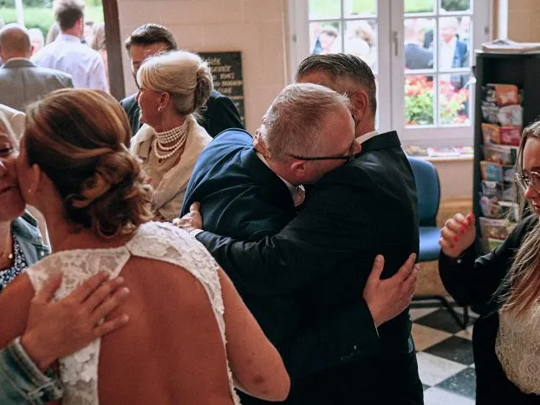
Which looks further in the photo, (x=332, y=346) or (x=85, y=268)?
(x=332, y=346)

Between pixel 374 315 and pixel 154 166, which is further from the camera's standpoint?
pixel 154 166

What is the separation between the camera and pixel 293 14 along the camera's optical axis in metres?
5.84

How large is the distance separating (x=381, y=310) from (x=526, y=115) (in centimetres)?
325

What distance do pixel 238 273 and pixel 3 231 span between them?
1.88ft

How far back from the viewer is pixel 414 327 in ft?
17.5

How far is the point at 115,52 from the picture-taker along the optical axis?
5692mm

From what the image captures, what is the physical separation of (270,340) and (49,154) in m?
0.95

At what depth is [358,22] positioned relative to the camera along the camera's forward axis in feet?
19.6

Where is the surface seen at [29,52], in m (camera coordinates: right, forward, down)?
(-1.51, 5.13, -0.95)

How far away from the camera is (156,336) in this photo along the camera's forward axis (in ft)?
4.87

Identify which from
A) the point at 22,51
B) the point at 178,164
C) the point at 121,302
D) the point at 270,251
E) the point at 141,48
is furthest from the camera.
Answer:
the point at 22,51

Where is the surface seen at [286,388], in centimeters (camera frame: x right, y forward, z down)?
(3, 172, 39)

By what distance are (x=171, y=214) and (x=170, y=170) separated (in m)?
0.17

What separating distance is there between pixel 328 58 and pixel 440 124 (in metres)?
3.89

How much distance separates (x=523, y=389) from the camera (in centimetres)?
231

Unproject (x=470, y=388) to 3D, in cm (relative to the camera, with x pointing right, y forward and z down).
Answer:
(107, 448, 100)

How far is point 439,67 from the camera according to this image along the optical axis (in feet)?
19.9

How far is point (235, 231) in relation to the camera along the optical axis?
6.93ft

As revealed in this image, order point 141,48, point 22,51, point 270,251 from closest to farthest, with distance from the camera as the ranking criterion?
1. point 270,251
2. point 141,48
3. point 22,51

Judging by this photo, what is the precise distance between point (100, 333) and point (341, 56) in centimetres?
130

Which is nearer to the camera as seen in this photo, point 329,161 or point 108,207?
point 108,207

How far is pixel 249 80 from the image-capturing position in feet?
18.2
